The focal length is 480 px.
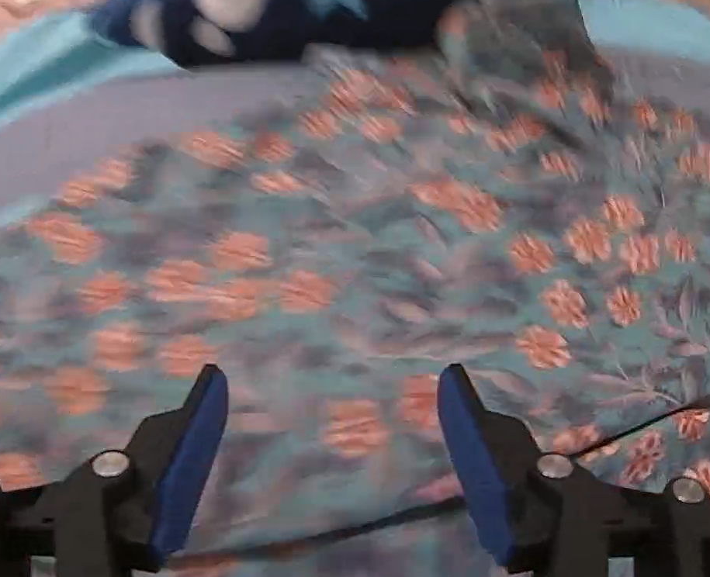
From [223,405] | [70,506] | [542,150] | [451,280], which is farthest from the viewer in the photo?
[542,150]

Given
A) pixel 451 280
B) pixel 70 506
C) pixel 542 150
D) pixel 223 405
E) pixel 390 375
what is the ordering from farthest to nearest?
1. pixel 542 150
2. pixel 451 280
3. pixel 390 375
4. pixel 223 405
5. pixel 70 506

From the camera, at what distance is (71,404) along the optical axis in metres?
0.14

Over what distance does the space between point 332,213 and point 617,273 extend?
12.1cm

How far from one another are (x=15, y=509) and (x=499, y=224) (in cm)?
18.6

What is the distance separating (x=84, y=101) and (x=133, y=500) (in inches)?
12.70

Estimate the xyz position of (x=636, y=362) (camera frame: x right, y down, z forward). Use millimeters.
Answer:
(104, 29, 152)

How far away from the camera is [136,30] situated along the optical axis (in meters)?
0.30

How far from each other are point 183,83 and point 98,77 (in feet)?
0.61

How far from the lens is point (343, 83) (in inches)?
9.46

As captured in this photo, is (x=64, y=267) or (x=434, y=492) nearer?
(x=434, y=492)

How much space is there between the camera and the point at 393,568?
11.6cm

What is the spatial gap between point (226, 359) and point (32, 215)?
0.409 ft

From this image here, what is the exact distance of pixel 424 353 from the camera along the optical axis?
0.16 metres

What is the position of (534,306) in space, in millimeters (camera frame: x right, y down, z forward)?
(66, 7, 167)

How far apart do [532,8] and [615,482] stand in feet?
0.76

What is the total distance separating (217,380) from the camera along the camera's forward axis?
110mm

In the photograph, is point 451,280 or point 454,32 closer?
point 451,280

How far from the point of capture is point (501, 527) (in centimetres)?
7.2

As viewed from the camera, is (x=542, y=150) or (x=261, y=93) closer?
(x=542, y=150)

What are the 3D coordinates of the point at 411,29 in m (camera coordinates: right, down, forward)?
(0.036, -0.155, 0.256)

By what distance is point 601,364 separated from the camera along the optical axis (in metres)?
0.15

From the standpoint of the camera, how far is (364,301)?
167 mm
